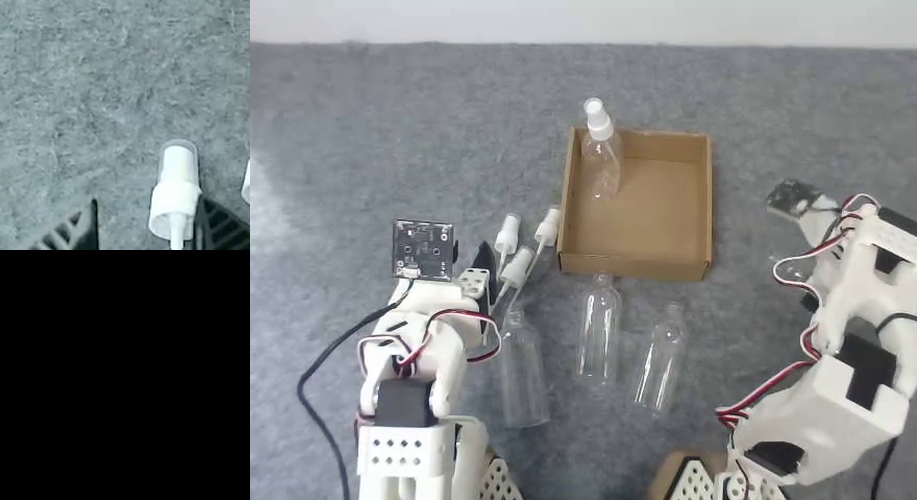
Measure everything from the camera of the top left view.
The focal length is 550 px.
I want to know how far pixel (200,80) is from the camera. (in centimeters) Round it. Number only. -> 34
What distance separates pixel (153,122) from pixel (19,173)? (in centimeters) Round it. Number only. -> 8
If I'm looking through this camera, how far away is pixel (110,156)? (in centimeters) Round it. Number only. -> 31
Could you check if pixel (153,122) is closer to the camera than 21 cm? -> No
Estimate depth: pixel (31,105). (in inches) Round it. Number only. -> 13
